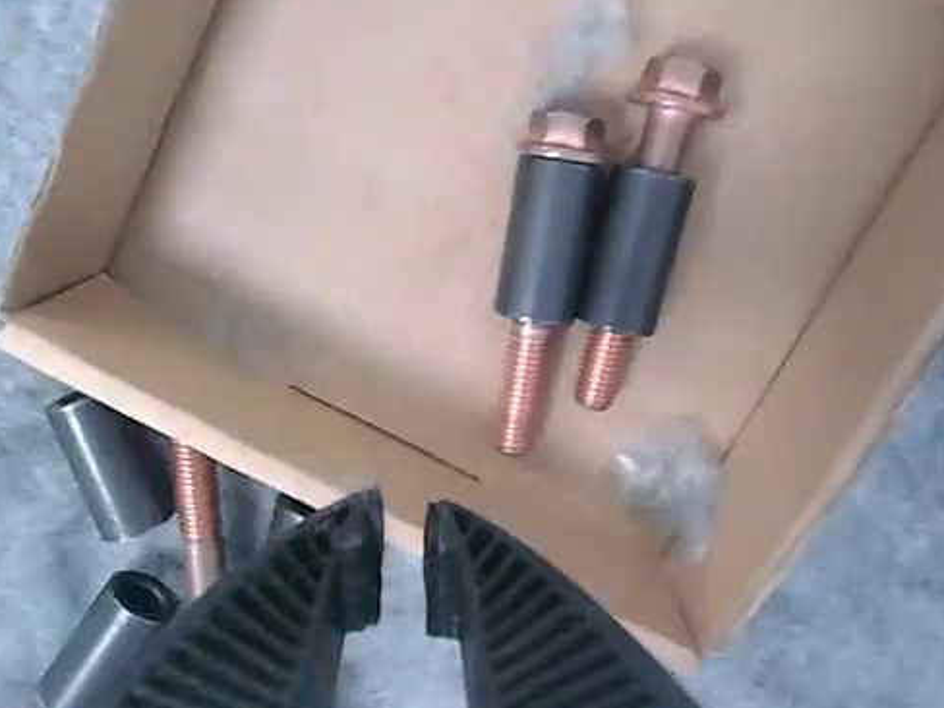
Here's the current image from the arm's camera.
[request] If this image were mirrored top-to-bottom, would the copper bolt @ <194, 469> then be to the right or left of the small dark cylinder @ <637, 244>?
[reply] Left.
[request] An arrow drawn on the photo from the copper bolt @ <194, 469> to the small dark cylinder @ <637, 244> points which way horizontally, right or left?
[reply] Right.
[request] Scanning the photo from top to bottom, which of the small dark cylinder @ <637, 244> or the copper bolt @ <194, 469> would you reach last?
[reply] The copper bolt.
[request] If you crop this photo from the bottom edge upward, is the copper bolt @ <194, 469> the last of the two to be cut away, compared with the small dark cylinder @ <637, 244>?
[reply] No.
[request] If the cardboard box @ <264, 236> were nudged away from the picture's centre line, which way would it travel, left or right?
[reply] Left.
